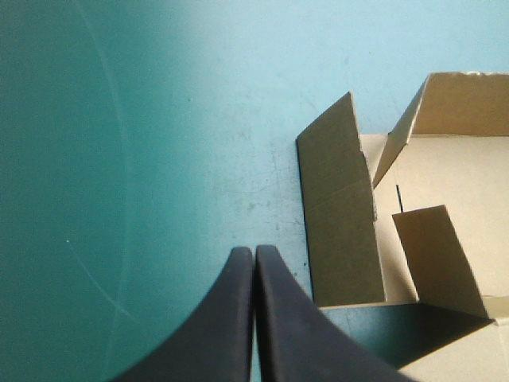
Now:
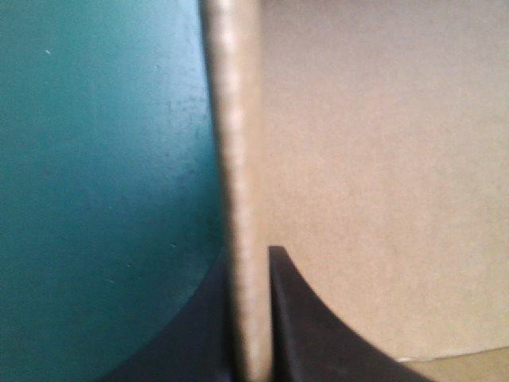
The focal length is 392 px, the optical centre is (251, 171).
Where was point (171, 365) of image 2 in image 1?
on the gripper
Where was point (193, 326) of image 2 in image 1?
on the gripper
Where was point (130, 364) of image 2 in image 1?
on the gripper
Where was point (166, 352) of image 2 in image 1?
on the gripper
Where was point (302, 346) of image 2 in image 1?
on the gripper
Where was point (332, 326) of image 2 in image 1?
on the gripper
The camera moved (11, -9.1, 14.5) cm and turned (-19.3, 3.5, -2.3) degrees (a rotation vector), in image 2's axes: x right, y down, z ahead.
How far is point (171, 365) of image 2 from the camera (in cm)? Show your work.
Same point in image 1: it moves with the camera, so can't triangulate
Depth by eye: about 6.2 cm
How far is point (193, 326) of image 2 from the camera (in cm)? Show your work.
Same point in image 1: it moves with the camera, so can't triangulate
Depth by eye: about 7.5 cm
